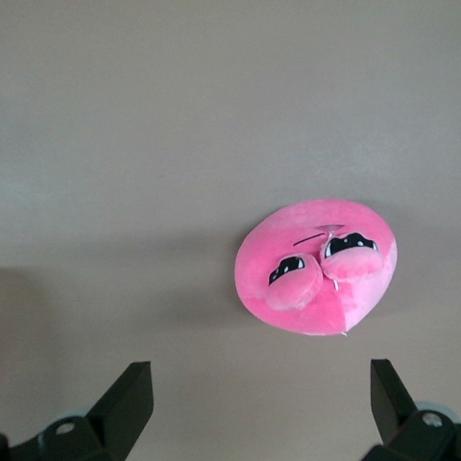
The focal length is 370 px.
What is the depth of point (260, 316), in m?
0.422
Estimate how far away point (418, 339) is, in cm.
50.3
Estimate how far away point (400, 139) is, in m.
0.473
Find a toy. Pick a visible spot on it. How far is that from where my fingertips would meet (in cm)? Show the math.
Where the fingertips would meet: at (262, 367), depth ≈ 16.4 cm
Toy: at (315, 267), depth ≈ 33.9 cm
Forward = object depth - fingertip depth = 33.9 - 16.4 = 17.5 cm
Right of the fingertips ≈ 3.7 cm
Down from the fingertips ≈ -2.7 cm
Distance = sqrt(forward^2 + right^2 + down^2) = sqrt(17.5^2 + 3.7^2 + (-2.7)^2) = 18.1 cm
